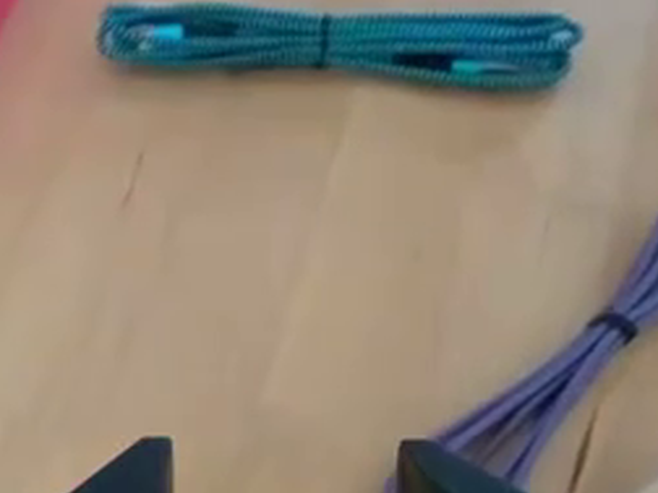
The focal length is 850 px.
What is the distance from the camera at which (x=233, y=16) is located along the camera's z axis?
1.030 feet

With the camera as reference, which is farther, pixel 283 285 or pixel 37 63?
pixel 37 63

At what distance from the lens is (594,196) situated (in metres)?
0.30

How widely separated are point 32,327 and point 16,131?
0.08 metres

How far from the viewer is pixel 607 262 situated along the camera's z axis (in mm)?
293

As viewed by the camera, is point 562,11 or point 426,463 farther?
point 562,11

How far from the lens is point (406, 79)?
0.32 metres

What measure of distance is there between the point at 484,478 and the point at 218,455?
175 millimetres

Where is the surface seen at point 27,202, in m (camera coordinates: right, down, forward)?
(-0.108, -0.016, 0.292)

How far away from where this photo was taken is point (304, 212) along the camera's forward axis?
0.30 metres

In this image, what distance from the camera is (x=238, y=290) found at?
0.28 m

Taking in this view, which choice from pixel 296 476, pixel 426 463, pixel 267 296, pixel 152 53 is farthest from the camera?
pixel 152 53

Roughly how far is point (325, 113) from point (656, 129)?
11.4 cm

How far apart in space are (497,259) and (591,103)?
0.07 m

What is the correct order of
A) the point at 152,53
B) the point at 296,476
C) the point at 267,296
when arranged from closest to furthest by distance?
the point at 296,476 → the point at 267,296 → the point at 152,53

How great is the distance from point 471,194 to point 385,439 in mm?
92

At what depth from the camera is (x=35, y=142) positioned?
303 millimetres

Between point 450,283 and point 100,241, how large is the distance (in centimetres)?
11.9

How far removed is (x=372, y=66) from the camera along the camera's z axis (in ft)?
1.04

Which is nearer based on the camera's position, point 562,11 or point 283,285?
point 283,285

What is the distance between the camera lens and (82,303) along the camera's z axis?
276mm

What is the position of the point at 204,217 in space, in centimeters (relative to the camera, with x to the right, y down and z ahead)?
(-4.4, -1.0, 29.3)

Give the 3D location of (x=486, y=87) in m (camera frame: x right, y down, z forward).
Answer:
(0.055, -0.056, 0.322)
